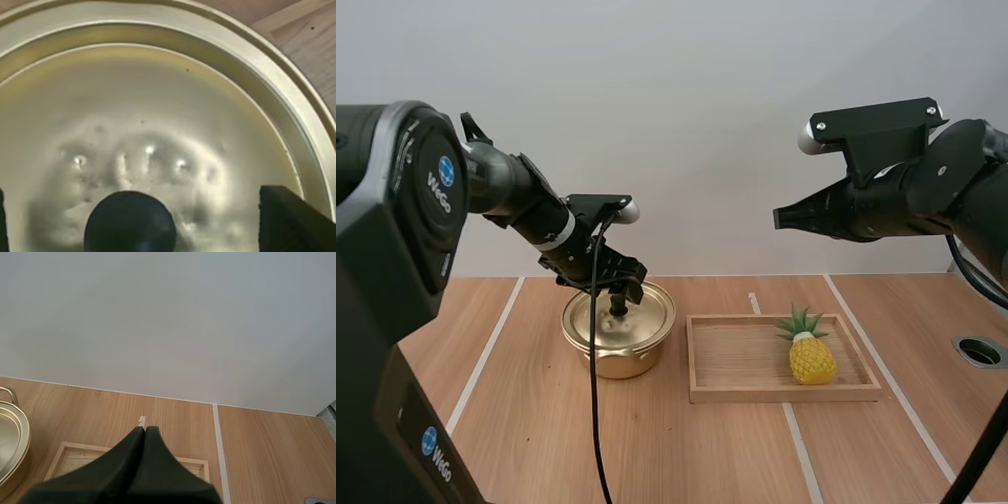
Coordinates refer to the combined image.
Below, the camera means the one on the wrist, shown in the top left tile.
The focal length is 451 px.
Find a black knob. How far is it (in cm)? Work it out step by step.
Position in the image: (131, 235)
Opposite edges: (87, 222), (173, 251)
Apparent size = sqrt((173 - 87)^2 + (251 - 222)^2) = 91 px
True size ≈ 2.6 cm
Distance from the camera = focal length * true size / apparent size = 451 * 2.6 / 91 = 12.9 cm
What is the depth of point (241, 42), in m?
0.170
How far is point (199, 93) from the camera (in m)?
0.167
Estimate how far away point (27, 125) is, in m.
0.152
